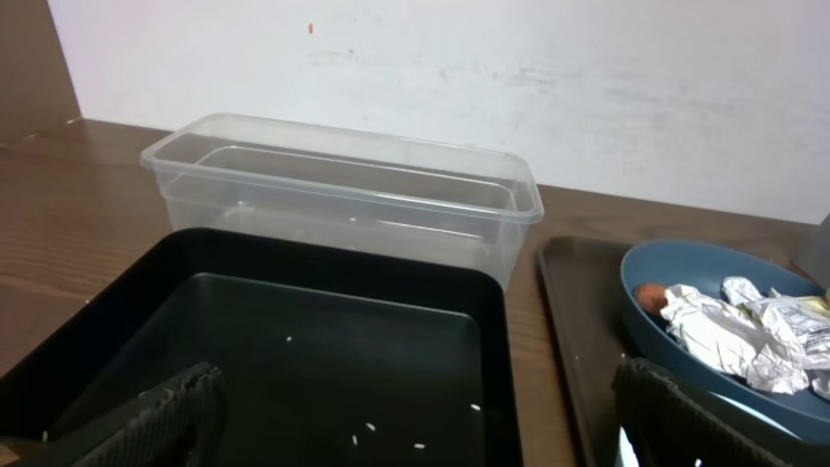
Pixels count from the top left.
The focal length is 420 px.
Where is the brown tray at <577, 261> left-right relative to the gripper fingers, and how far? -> 17.0cm to the right
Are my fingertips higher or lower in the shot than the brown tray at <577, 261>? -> lower
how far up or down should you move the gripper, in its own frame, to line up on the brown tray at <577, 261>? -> 15.2cm down
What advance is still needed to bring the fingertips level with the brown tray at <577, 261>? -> 32.1cm
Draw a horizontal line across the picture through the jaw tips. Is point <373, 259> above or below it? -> above
